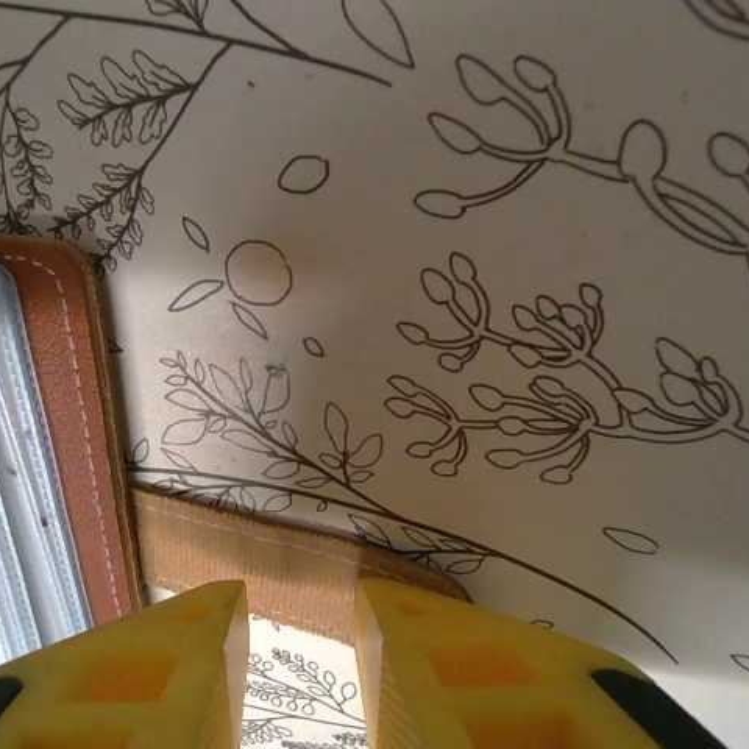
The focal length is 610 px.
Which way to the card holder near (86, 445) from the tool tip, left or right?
left
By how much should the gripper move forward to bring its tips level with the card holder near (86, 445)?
roughly 1.1 centimetres
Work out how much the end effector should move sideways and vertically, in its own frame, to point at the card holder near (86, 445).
left: 3.3 centimetres, up: 2.2 centimetres
